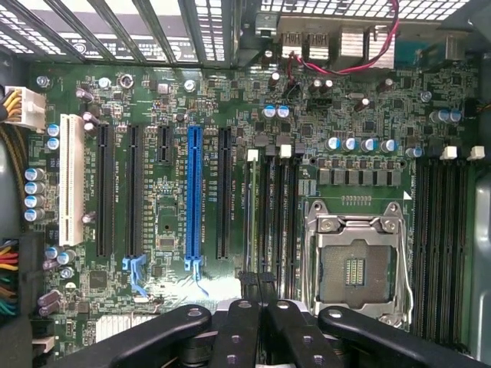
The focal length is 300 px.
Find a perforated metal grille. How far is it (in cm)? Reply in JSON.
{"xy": [443, 11], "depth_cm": 17.1}
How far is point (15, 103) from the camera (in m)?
0.18
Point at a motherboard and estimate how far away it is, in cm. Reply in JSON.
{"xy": [189, 179], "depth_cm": 20.4}
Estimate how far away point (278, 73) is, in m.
0.21
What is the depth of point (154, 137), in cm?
21.1
